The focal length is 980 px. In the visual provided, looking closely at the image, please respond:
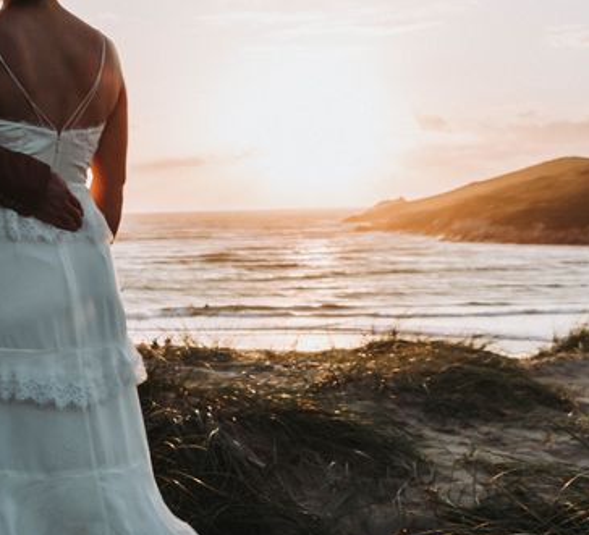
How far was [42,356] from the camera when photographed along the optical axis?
2544mm

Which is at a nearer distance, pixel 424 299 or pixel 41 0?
pixel 41 0

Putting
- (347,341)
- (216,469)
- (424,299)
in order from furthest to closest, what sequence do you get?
1. (424,299)
2. (347,341)
3. (216,469)

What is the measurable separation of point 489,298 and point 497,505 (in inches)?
619

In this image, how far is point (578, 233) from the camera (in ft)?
148

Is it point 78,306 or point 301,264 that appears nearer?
point 78,306

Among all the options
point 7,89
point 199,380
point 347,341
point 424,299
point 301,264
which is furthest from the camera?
point 301,264

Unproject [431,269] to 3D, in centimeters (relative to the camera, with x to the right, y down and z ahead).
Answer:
(410, 5, 2936)

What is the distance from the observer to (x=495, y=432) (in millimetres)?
5330

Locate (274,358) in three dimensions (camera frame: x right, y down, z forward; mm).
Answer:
(-137, 626, 6835)

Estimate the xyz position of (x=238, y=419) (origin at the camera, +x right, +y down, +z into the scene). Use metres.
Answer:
(-0.25, 0.68, 4.45)

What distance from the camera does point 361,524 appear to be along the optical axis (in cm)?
409

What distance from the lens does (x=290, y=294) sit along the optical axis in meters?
21.2

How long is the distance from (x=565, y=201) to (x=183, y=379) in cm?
4797

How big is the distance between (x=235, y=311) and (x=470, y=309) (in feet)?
13.7

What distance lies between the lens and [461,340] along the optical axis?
7.75 metres

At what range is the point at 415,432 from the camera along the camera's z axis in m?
5.11

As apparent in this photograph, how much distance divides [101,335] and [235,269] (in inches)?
1053

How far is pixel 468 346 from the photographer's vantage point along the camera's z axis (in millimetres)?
6958

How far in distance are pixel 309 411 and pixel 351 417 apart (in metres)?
0.23

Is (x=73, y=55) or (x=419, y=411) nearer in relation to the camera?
(x=73, y=55)

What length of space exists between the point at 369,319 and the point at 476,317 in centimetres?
179

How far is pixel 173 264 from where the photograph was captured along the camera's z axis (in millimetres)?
31363
